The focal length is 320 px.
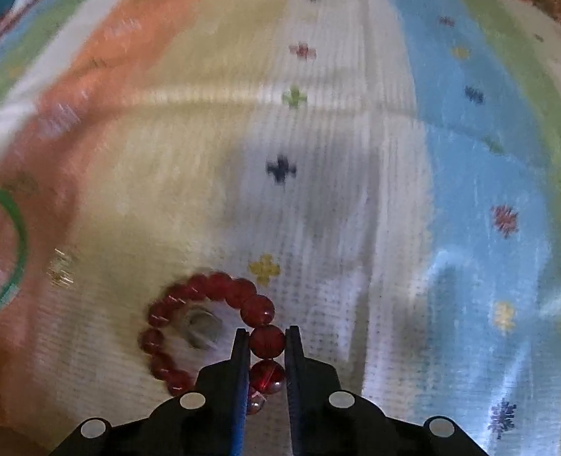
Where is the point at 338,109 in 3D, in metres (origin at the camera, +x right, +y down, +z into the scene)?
(0.037, -0.076, 0.195)

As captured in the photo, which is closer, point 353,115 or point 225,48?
point 353,115

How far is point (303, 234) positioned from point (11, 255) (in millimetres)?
191

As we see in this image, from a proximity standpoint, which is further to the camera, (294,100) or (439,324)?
(294,100)

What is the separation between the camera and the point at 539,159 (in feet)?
0.621

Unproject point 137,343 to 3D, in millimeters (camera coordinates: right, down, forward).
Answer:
(-72, 56, 142)

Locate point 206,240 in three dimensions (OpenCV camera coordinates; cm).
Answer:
(-3.8, 0.6, 16.2)

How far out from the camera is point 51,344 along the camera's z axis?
140 mm

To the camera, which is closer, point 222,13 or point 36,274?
point 36,274

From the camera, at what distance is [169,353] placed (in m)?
0.140

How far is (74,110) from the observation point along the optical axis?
211mm

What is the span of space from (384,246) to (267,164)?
3.05 inches

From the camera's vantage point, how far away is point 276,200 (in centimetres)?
17.0

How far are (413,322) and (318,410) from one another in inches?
3.48

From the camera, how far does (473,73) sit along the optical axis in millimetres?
226

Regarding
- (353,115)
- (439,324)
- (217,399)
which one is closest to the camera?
(217,399)

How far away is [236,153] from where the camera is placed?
18.3 centimetres

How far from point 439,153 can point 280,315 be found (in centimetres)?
13.9

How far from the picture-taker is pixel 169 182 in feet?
0.581

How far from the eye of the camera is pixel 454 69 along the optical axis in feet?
0.739

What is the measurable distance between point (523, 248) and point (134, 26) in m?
0.384

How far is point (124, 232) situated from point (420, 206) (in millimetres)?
165

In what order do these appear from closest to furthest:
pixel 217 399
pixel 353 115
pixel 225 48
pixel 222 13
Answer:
pixel 217 399
pixel 353 115
pixel 225 48
pixel 222 13
